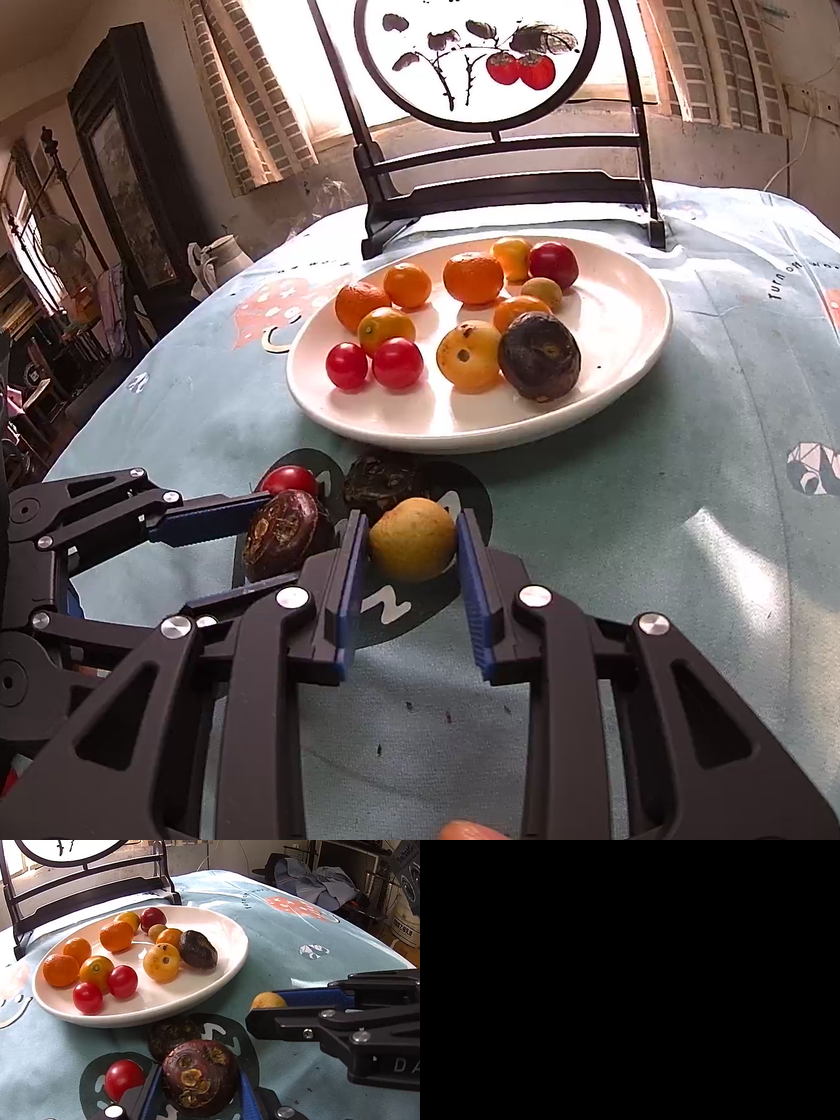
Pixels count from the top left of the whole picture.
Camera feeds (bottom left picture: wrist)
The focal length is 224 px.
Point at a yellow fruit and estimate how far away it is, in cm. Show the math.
Pixel: (268, 1001)
Endpoints: (251, 1001), (283, 998)
Span in pixels = sqrt((283 - 251)**2 + (1001 - 998)**2) = 32 px
Actual span ~ 2.0 cm
Distance = focal length * actual span / span in pixels = 224 * 2.0 / 32 = 14.0 cm
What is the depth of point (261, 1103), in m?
0.085
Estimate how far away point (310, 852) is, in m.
1.104
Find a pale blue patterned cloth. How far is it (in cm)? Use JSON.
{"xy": [308, 945], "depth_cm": 28.8}
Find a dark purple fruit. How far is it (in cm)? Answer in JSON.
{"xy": [199, 1082], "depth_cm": 10.5}
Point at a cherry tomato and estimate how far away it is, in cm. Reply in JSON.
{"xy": [125, 1078], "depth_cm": 13.3}
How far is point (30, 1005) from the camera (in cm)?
21.4
